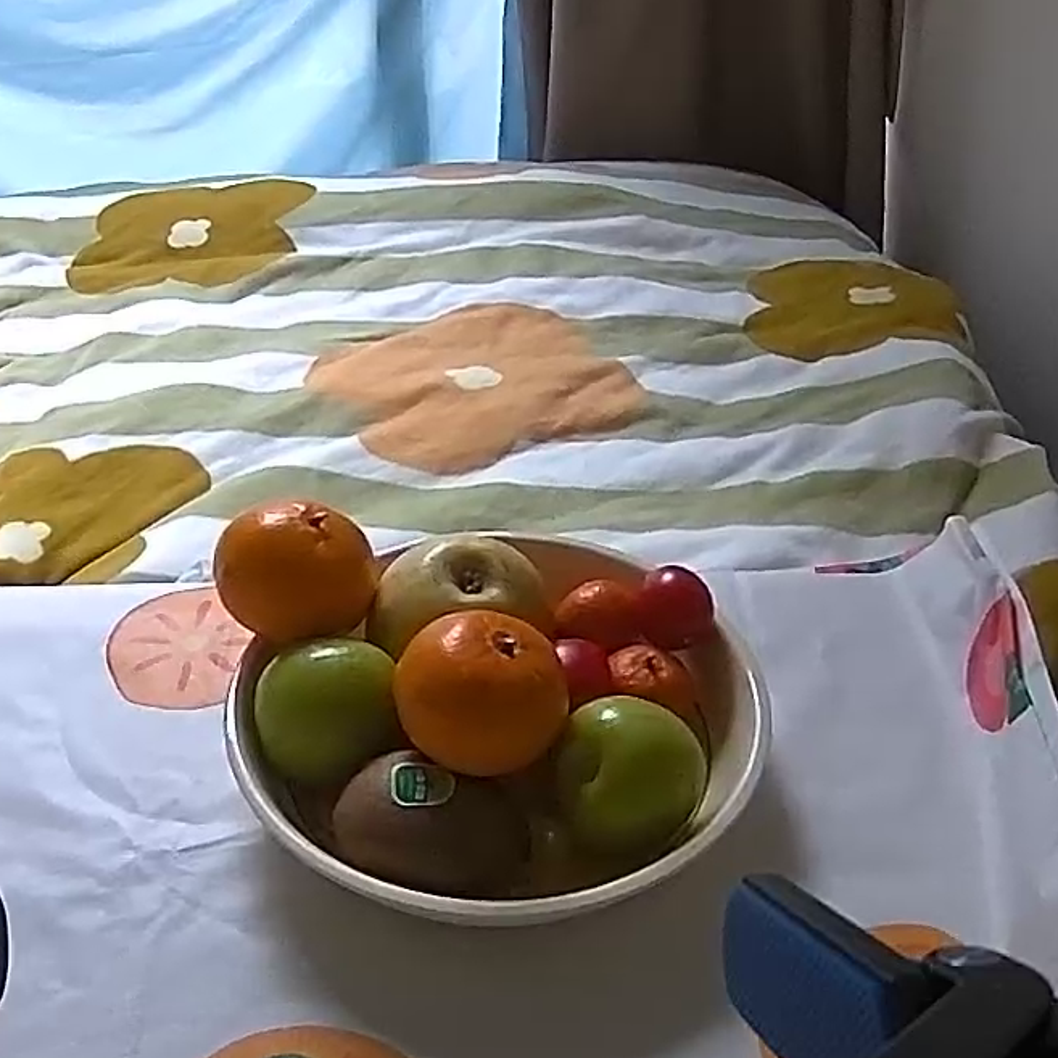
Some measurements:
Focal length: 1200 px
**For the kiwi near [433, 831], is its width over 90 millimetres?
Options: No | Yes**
No

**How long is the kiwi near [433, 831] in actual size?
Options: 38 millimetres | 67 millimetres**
67 millimetres

